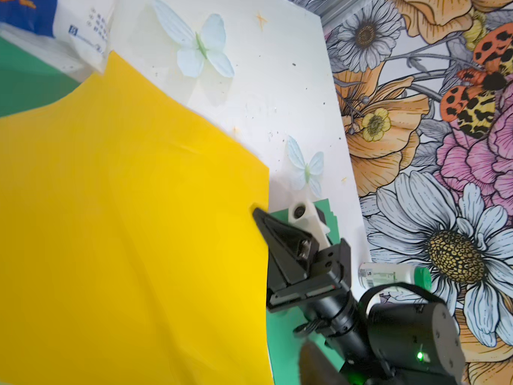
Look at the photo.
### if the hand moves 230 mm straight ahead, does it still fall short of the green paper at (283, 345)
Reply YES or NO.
NO

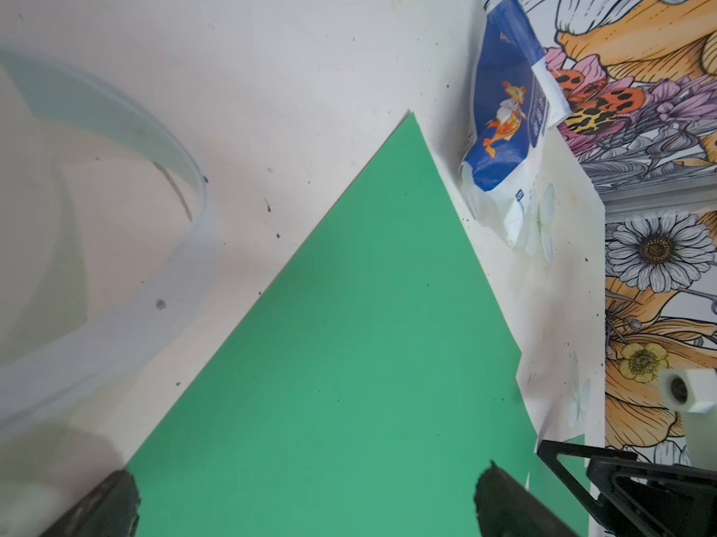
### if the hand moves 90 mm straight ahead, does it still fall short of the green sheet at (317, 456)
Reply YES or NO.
NO

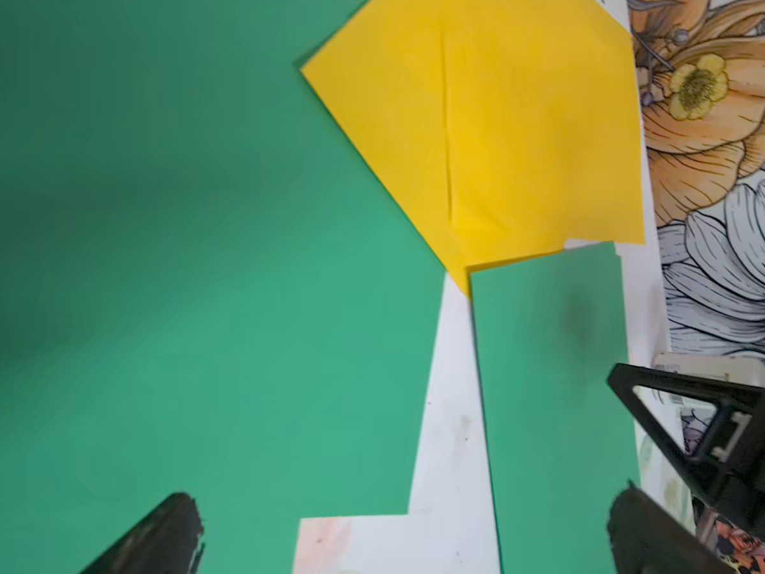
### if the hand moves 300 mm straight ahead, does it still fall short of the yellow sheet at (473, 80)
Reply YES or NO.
NO

